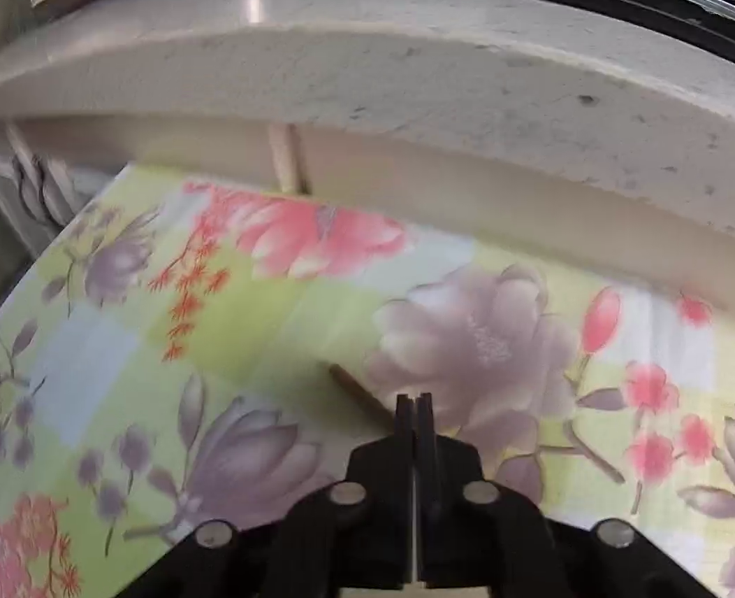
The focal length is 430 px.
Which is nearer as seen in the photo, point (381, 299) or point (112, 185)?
point (381, 299)

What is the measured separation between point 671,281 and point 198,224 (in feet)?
0.733

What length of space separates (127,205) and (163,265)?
2.76 inches

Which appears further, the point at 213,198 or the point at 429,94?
the point at 213,198

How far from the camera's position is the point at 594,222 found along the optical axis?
0.146m

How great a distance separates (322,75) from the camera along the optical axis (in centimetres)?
12.6

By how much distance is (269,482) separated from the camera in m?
0.127

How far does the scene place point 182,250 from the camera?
0.196 meters

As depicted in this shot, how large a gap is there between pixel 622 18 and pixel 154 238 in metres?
0.243

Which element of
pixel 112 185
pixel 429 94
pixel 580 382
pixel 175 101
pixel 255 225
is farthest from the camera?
pixel 112 185

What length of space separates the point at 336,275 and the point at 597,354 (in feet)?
0.353

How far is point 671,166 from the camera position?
0.094 metres

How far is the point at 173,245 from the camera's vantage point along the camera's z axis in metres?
0.200

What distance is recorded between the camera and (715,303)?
143 mm

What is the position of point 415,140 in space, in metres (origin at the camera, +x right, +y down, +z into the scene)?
(0.014, -0.050, 0.131)

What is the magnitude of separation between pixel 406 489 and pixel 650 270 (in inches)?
5.46

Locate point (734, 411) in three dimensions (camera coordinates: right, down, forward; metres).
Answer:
(0.142, 0.044, 0.119)

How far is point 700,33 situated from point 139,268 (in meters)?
0.277

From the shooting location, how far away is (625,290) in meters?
0.158

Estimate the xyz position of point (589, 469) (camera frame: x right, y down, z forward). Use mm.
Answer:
(70, 55, 118)

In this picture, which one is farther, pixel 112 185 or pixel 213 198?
pixel 112 185

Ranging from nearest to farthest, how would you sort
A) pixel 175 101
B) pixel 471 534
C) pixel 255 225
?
pixel 471 534, pixel 175 101, pixel 255 225

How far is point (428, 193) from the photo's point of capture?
17.4cm
